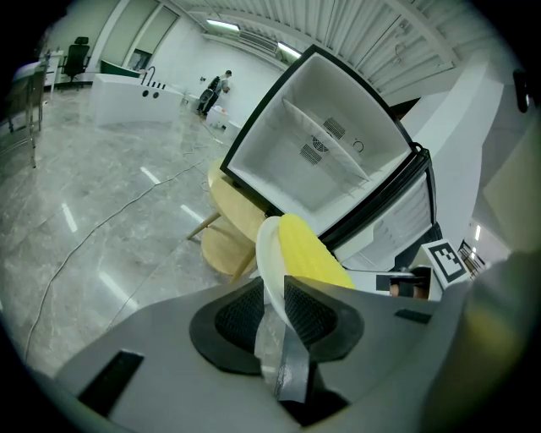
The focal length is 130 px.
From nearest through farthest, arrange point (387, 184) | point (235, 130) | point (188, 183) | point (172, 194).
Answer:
point (387, 184), point (172, 194), point (188, 183), point (235, 130)

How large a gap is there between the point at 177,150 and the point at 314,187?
1.87 metres

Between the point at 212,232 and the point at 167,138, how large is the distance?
71.70 inches

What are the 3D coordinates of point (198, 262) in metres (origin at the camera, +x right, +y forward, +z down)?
(-0.526, 0.811, 0.335)

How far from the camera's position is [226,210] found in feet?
1.05

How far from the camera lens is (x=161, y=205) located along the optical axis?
0.85 metres

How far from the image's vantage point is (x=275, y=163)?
0.54 m

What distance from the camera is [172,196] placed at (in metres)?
0.98

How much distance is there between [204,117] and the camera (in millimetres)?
2788

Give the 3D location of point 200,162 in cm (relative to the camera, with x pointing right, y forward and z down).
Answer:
(-98.7, 156.7, -73.8)

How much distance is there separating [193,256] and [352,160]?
1.05m

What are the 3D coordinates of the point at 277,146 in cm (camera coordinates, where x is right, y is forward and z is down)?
(2.5, 50.4, -29.5)

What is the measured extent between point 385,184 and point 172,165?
1.79m

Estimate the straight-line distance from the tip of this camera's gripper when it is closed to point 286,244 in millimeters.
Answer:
42

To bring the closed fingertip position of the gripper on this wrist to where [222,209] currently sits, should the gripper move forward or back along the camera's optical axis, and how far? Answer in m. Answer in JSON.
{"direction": "forward", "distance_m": 0.203}

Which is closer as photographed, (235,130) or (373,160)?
(373,160)

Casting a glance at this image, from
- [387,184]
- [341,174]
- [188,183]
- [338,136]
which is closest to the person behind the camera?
[387,184]

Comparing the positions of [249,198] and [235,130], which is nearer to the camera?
[249,198]

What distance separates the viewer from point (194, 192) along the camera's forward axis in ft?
3.91

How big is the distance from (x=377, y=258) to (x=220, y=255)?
782 millimetres

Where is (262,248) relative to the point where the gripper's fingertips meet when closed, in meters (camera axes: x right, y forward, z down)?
(-0.018, 0.024, -0.019)

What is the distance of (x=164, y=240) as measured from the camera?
730 mm

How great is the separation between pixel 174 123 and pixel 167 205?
207.6cm

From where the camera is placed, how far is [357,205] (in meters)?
0.35

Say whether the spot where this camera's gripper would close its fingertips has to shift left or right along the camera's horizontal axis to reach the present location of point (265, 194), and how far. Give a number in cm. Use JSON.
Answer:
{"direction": "left", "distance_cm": 3.0}

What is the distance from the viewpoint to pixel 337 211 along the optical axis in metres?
0.40
